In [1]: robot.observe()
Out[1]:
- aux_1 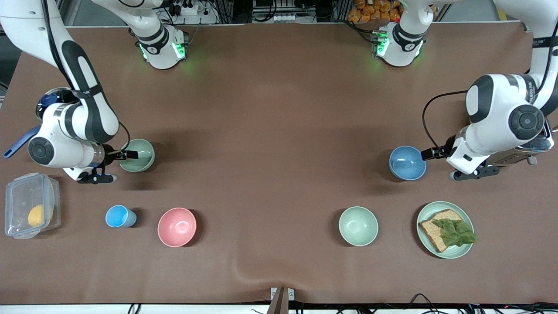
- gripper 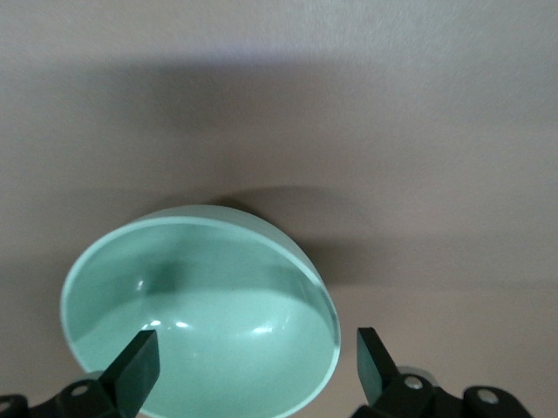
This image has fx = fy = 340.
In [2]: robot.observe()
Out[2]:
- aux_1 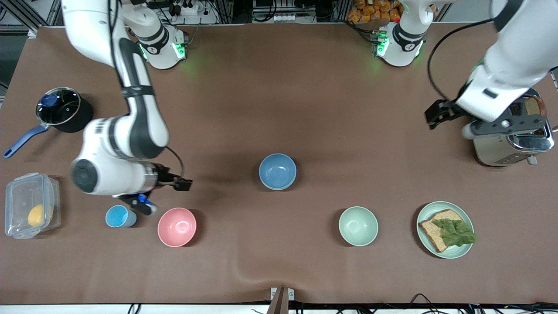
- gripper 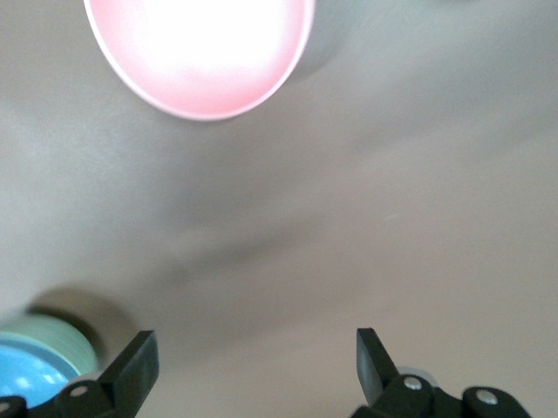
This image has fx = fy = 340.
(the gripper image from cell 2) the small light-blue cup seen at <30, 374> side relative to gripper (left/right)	left
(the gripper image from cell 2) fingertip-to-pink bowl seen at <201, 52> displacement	left 50 millimeters; up 169 millimeters; forward 114 millimeters
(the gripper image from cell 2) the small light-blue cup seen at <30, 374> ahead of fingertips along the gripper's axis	140 millimeters
